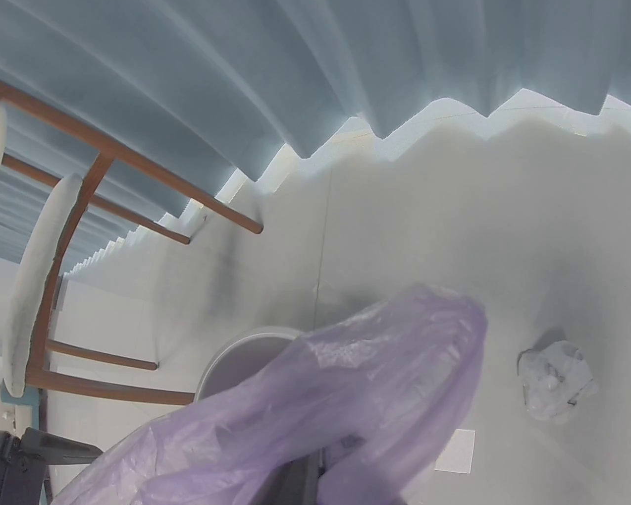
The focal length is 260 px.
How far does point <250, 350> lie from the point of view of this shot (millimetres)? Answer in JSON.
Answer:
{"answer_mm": 259}
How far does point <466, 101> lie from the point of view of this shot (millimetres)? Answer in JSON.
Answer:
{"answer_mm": 453}
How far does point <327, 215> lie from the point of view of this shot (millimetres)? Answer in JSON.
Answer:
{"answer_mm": 577}
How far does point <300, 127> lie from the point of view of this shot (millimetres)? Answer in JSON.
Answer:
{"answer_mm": 567}
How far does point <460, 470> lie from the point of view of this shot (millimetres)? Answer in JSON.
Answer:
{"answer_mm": 257}
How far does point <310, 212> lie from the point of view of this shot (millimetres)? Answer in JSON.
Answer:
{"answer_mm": 607}
